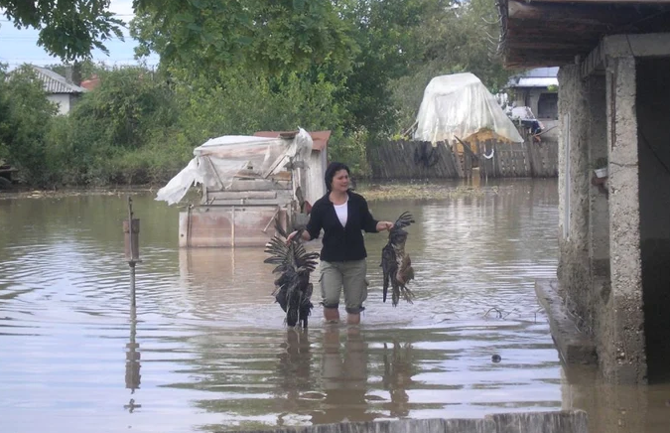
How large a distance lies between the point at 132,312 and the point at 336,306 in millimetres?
2375

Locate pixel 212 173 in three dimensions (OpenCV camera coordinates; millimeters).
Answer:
(-2260, -799, 18951)

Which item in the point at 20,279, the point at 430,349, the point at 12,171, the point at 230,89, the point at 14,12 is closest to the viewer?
the point at 14,12

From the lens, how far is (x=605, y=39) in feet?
24.4

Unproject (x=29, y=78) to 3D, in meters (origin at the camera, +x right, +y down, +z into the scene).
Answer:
(-12.39, -5.57, 41.49)

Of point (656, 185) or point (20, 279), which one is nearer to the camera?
point (656, 185)

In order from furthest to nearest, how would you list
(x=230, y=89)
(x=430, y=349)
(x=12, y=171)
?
(x=12, y=171), (x=230, y=89), (x=430, y=349)

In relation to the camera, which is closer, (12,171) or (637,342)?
(637,342)

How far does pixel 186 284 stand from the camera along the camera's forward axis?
13.8 metres

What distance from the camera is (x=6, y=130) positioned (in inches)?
1443

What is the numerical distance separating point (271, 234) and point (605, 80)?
10.0 metres

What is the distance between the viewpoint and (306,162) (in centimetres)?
1964

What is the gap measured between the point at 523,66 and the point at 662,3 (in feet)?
13.0

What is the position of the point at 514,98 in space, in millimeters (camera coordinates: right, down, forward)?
(11203, -7334, 63874)

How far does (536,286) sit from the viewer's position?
477 inches

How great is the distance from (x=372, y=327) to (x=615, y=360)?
3.36 m

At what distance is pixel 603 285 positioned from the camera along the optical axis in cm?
856

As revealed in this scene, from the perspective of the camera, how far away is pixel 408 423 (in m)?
3.95

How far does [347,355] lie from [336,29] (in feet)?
9.48

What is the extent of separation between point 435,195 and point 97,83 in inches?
867

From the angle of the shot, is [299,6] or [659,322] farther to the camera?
[659,322]

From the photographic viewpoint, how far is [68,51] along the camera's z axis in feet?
23.3

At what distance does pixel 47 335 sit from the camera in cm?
1031
